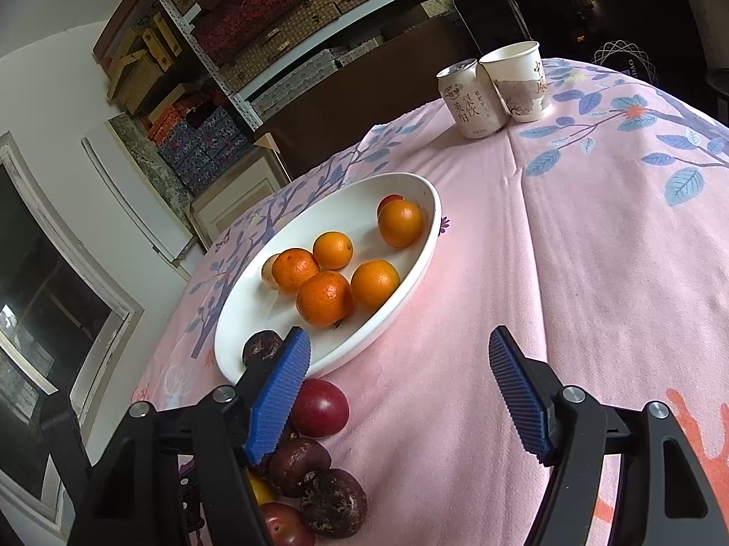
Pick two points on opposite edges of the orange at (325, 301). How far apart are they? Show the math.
Real size ~ 3.8 cm
Edges: (311, 277), (337, 321)
Apparent size = sqrt((337 - 311)**2 + (321 - 277)**2) = 51 px
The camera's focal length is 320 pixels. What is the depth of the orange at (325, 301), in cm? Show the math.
Distance from the camera = focal length * real size / apparent size = 320 * 3.8 / 51 = 23.8 cm
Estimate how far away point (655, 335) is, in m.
0.114
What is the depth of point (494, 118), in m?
0.342
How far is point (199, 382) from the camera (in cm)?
29.8
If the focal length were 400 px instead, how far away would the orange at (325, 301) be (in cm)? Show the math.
Distance from the camera = focal length * real size / apparent size = 400 * 3.8 / 51 = 29.8 cm
